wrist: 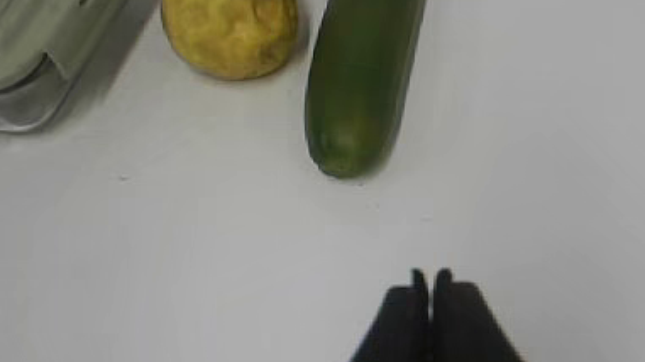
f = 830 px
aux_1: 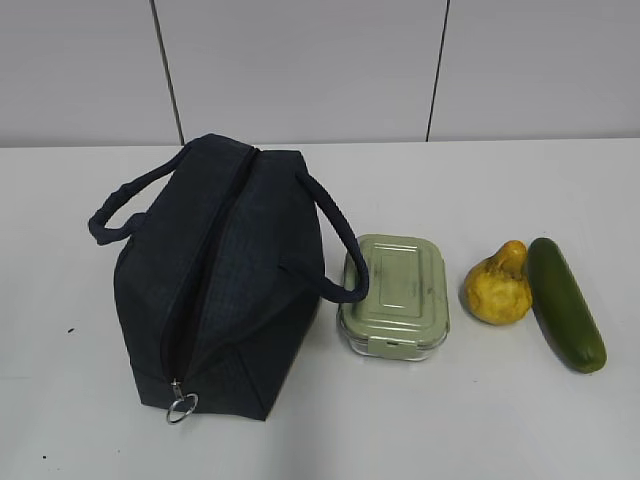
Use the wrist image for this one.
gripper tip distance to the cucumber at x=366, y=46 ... 300 millimetres
